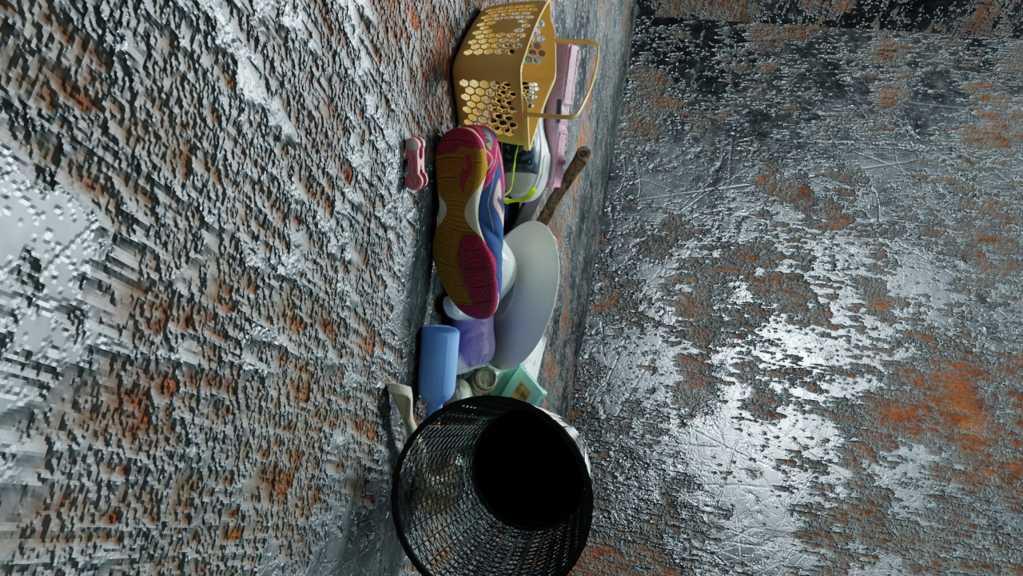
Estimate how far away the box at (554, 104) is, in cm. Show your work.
Edge pixels: (569, 43), (547, 187)
Physical size parallel to the image plane ≈ 24.5 cm
Apparent size = √((569 - 547)² + (187 - 43)²) = 146 px
Focal length ≈ 730 px
Distance from the camera = focal length · physical size / apparent size = 730 · 24.5 / 146 = 122.5 cm
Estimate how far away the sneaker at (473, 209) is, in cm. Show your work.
Edge pixels: (473, 124), (469, 316)
Physical size parallel to the image plane ≈ 24.1 cm
Apparent size = √((473 - 469)² + (316 - 124)²) = 192 px
Distance from the camera = focal length · physical size / apparent size = 730 · 24.1 / 192 = 91.6 cm
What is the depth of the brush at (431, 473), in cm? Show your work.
Edge pixels: (410, 387), (434, 514)
Physical size parallel to the image plane ≈ 16.1 cm
Apparent size = √((434 - 410)² + (514 - 387)²) = 129 px
Distance from the camera = focal length · physical size / apparent size = 730 · 16.1 / 129 = 91.1 cm
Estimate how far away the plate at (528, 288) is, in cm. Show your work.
Edge pixels: (533, 220), (514, 367)
Physical size parallel to the image plane ≈ 22.2 cm
Apparent size = √((533 - 514)² + (367 - 220)²) = 148 px
Distance from the camera = focal length · physical size / apparent size = 730 · 22.2 / 148 = 109.5 cm
